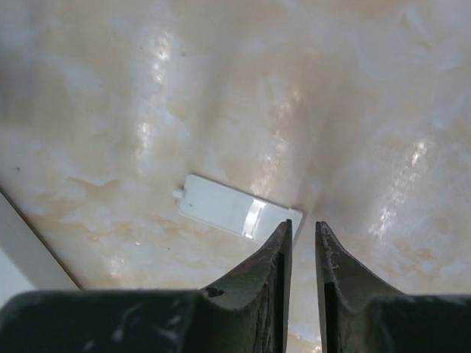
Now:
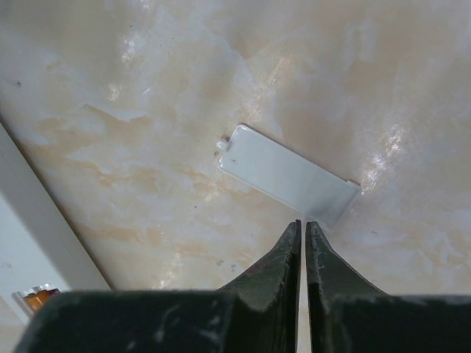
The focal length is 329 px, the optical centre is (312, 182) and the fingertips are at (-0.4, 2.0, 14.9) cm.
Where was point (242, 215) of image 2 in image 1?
[208, 250]
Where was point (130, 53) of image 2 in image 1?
[96, 131]
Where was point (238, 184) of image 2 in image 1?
[198, 224]
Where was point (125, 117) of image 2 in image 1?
[100, 182]
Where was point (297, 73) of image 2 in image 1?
[226, 125]
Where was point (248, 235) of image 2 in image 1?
[217, 267]
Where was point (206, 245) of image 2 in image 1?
[184, 281]
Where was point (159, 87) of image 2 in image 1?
[122, 154]
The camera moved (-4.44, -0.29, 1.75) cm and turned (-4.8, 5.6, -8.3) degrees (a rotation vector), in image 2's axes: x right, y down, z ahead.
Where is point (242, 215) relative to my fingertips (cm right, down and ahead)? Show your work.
Match in image 1: (208, 250)
Lens distortion: small
With the camera's turn undone = (208, 250) rotated by (4.8, -5.6, 8.3) degrees = (166, 205)
Disparity in x = 166 - 242 = -76 px
Pixels from centre = 166 - 312 = -146 px
Depth = (focal length * move right - pixels from centre * move ahead) / disparity = (329 * (-4.44) - (-146) * 1.75) / (-76) = (-1460.76 - (-255.5)) / (-76) = -1205.26 / (-76) = 15.9 cm
Right of the camera = (x - centre x) * depth / focal length = (242 - 312) * 15.9 / 329 = -3.4 cm
Down from the camera = (y - centre y) * depth / focal length = (215 - 182) * 15.9 / 329 = 1.6 cm
From the fingertips = (right, down, depth) - fingertips = (-3.4, 1.6, 15.9) - (-0.4, 2.0, 14.9) = (-3.0, -0.4, 1.0) cm
Between the fingers? maybe
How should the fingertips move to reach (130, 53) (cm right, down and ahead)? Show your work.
Match in image 1: (96, 131)
Lens distortion: small
With the camera's turn undone = (96, 131) rotated by (4.8, -5.6, 8.3) degrees = (54, 61)
Disparity in x = 54 - 130 = -76 px
Pixels from centre = 54 - 312 = -258 px
Depth = (focal length * move right - pixels from centre * move ahead) / disparity = (329 * (-4.44) - (-258) * 1.75) / (-76) = (-1460.76 - (-451.5)) / (-76) = -1009.26 / (-76) = 13.3 cm
Right of the camera = (x - centre x) * depth / focal length = (130 - 312) * 13.3 / 329 = -7.4 cm
Down from the camera = (y - centre y) * depth / focal length = (53 - 182) * 13.3 / 329 = -5.2 cm
From the fingertips = (right, down, depth) - fingertips = (-7.4, -5.2, 13.3) - (-0.4, 2.0, 14.9) = (-7.0, -7.2, -1.6) cm
Between the fingers? no
